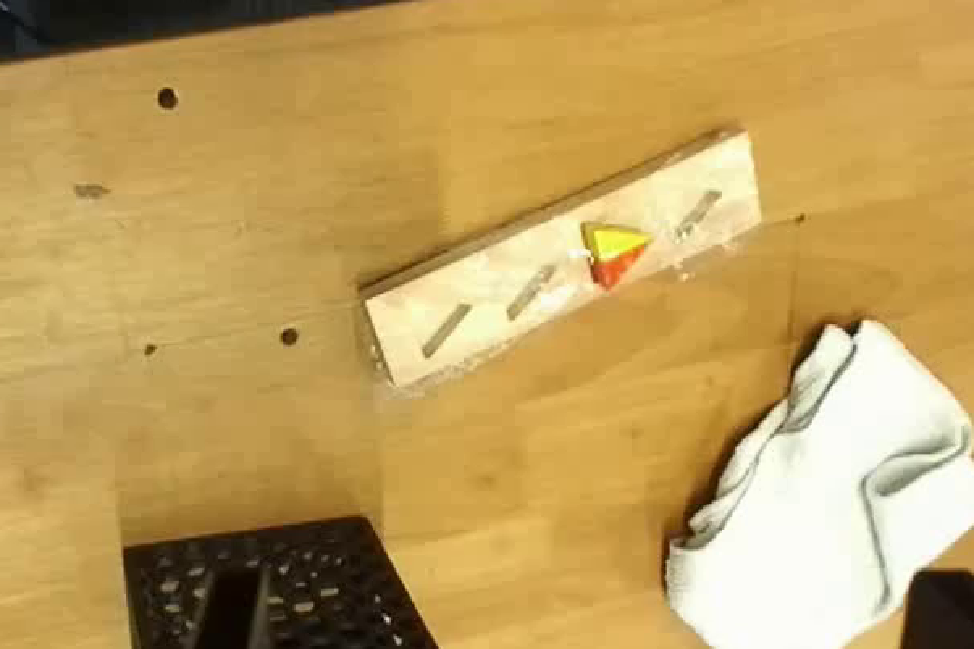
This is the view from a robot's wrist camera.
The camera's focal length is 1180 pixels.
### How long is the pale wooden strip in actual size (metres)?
0.217 m

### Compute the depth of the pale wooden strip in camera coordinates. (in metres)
0.599 m

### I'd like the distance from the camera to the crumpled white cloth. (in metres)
0.736 m

